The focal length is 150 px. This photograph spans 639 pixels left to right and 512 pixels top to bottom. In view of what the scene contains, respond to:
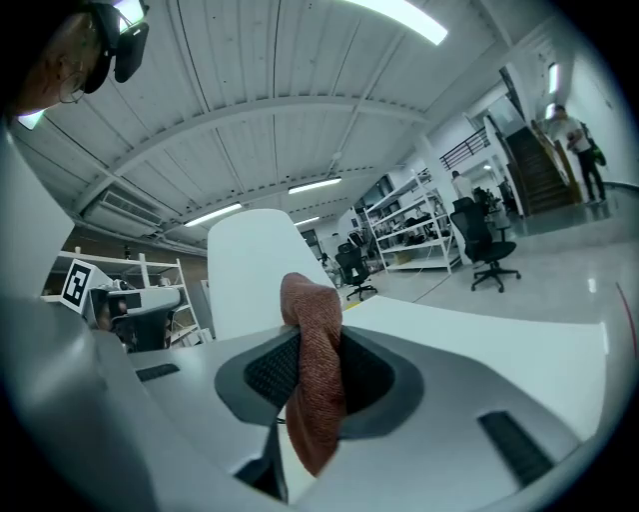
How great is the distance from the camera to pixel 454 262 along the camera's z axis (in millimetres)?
2273

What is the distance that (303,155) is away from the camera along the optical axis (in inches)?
99.83

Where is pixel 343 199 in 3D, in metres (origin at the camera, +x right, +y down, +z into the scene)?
(0.854, -1.872, 5.173)

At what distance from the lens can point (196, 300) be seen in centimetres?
347.8

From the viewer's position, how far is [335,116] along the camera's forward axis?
180.7cm

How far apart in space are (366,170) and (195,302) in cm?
606.5

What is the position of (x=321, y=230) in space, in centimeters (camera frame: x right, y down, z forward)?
(7.4, -80.0, 556.0)

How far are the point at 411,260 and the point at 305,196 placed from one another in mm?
3449

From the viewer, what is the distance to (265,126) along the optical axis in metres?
1.632

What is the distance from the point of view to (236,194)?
294.0 centimetres

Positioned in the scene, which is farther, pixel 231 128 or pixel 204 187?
pixel 204 187

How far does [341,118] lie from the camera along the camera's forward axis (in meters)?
1.869

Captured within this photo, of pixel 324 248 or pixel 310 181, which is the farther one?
pixel 324 248

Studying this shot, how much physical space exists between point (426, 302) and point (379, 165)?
3.509m

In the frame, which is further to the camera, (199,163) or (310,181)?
(310,181)

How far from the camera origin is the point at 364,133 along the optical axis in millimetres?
2333

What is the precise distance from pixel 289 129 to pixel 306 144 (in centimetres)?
49.3
